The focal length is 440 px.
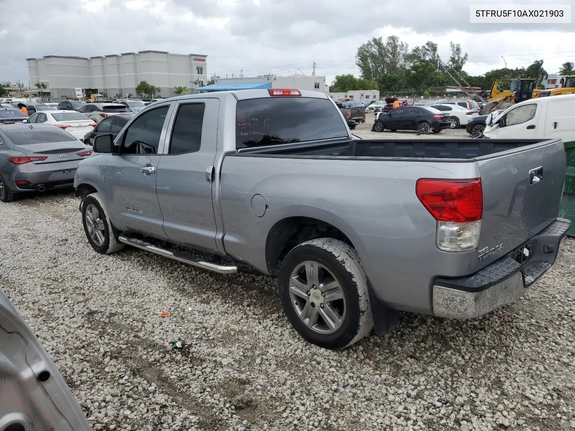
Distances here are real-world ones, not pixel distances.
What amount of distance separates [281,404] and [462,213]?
163 cm

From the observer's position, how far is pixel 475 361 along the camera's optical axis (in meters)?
3.18

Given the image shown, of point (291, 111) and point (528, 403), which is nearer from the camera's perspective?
point (528, 403)

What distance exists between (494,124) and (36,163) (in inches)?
458

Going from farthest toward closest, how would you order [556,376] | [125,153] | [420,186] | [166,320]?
[125,153] > [166,320] > [556,376] > [420,186]

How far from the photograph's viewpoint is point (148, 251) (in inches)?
191

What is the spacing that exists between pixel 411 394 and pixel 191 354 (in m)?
1.63

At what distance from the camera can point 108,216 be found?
5301 millimetres

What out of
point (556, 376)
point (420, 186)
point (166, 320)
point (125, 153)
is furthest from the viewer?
point (125, 153)

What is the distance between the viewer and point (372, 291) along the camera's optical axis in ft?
9.62

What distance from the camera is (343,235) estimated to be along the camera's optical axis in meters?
3.19

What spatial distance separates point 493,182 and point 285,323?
2058mm

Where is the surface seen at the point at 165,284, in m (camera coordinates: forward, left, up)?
(4.72, 1.30, -0.74)

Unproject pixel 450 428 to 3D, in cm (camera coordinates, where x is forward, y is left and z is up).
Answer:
(257, -94, -124)

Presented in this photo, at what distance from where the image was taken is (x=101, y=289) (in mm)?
4672

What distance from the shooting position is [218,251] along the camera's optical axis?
3.99 metres

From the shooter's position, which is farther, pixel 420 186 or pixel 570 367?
pixel 570 367

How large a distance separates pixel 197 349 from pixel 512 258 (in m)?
2.39

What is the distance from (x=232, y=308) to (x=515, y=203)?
8.36ft

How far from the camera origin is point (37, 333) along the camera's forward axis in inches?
148

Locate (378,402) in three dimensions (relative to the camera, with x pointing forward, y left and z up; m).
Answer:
(2.81, -0.58, -1.19)

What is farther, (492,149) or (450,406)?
(492,149)

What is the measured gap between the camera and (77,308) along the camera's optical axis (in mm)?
4246
